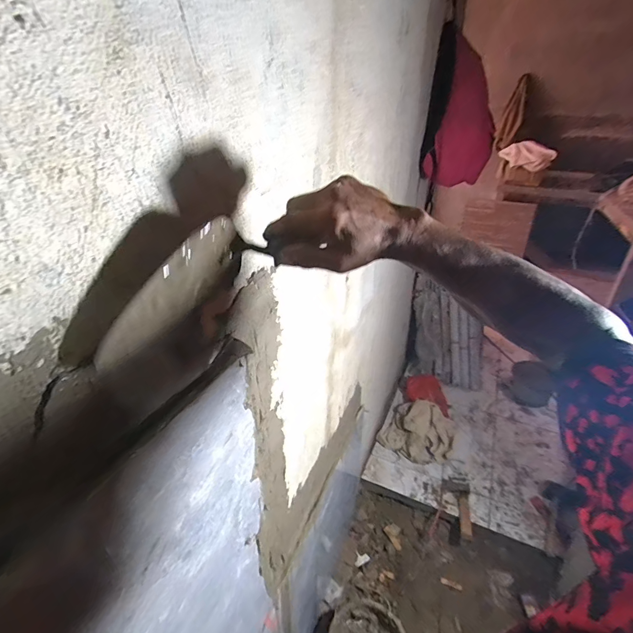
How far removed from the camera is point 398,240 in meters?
0.342

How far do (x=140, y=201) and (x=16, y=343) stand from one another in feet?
0.432

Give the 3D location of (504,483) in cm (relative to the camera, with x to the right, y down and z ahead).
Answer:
(80.6, 71.3, 158.1)

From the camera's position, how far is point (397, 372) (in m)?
2.102

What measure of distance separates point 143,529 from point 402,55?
41.98 inches

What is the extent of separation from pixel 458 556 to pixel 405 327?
1.061m

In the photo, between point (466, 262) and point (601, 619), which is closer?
point (601, 619)

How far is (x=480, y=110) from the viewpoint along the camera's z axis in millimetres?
1254

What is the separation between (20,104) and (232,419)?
0.339 meters

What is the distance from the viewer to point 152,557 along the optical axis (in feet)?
1.144

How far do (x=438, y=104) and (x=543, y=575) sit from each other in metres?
1.705

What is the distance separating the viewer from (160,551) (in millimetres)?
359

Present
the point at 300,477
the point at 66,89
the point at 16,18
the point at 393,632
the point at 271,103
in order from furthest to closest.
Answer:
the point at 393,632 > the point at 300,477 > the point at 271,103 > the point at 66,89 > the point at 16,18

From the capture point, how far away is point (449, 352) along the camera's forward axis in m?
2.081

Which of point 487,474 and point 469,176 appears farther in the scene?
point 487,474

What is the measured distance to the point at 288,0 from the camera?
415mm

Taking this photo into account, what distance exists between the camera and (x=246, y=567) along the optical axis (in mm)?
566

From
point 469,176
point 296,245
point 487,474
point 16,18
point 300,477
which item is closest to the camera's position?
point 16,18

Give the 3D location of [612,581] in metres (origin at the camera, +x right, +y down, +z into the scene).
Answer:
(0.167, 0.150, 0.209)

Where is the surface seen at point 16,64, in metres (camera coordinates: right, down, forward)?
(-0.162, -0.136, 0.200)

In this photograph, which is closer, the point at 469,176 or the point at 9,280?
the point at 9,280

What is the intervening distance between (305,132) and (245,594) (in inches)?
28.36

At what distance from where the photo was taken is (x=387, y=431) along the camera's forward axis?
1795 mm
